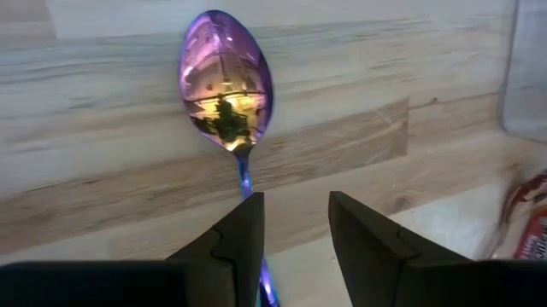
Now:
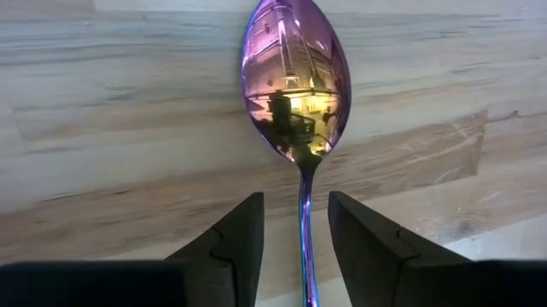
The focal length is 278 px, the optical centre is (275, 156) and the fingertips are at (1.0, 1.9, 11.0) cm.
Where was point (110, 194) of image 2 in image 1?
[82, 183]
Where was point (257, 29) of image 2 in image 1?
[194, 44]
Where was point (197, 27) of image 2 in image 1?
[145, 47]
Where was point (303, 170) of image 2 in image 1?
[238, 157]
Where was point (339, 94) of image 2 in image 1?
[266, 93]
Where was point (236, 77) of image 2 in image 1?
[177, 84]
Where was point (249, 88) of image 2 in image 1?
[191, 93]
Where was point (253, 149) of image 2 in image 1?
[199, 142]
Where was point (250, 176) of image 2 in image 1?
[200, 164]
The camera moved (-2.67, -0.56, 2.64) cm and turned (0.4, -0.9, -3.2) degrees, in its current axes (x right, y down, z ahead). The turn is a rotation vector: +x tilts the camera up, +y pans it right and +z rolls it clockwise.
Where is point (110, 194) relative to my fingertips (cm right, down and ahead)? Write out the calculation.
Same point in image 1: (82, 183)
Lens distortion: small, but the parallax is too slight for a reliable depth
Depth ≈ 10.2 cm
Right of the camera = (x − centre x) × depth / focal length = (110 − 275) × 10.2 / 278 = -6.1 cm
Down from the camera = (y − centre y) × depth / focal length = (194 − 156) × 10.2 / 278 = 1.4 cm
Offset = (right, down, depth) − fingertips = (-6.1, 1.4, 10.2) − (1.0, 1.9, 11.0) = (-7.1, -0.5, -0.8) cm
If I closed now, would that point be between the fingertips? no
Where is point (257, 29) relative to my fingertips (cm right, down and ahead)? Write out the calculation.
Same point in image 1: (194, 44)
Lens distortion: small
With the camera's turn undone = (194, 44) rotated by (-0.4, 0.9, 3.2) degrees = (205, 43)
Disparity in x = 205 − 257 = -52 px
Pixels from centre = 205 − 275 = -70 px
Depth = (focal length × move right − pixels from centre × move ahead) / disparity = (278 × (-2.67) − (-70) × 2.64) / (-52) = (-742.26 − (-184.8)) / (-52) = -557.46 / (-52) = 10.7 cm
Right of the camera = (x − centre x) × depth / focal length = (257 − 275) × 10.7 / 278 = -0.7 cm
Down from the camera = (y − centre y) × depth / focal length = (29 − 156) × 10.7 / 278 = -4.9 cm
Offset = (right, down, depth) − fingertips = (-0.7, -4.9, 10.7) − (1.0, 1.9, 11.0) = (-1.7, -6.8, -0.3) cm
If I closed now, would that point be between the fingertips? no
